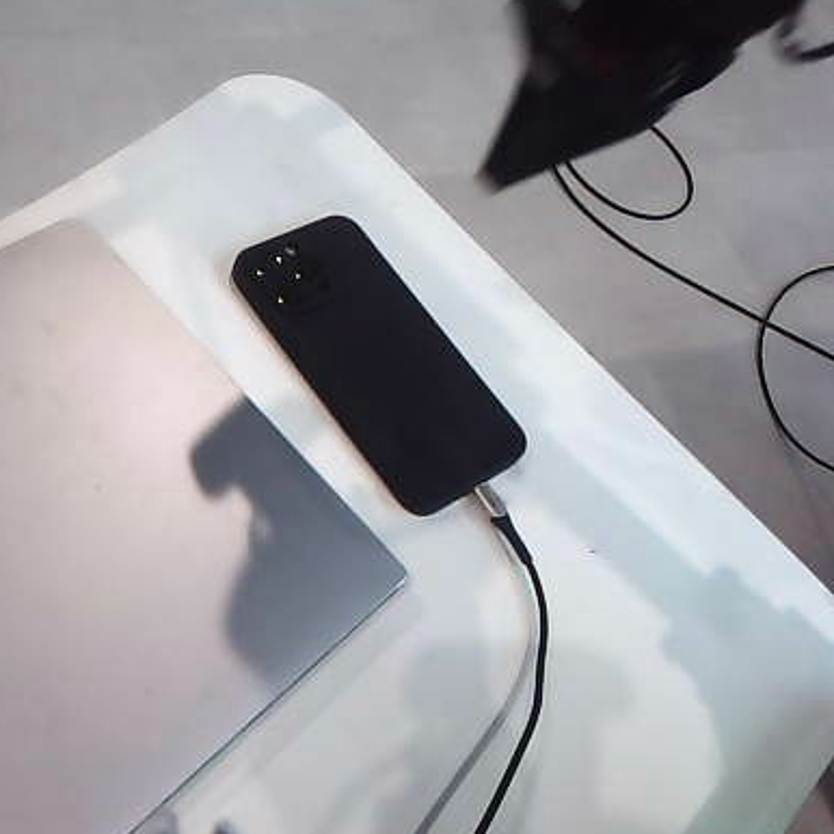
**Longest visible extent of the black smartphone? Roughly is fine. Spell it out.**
one hundred sixty-one millimetres

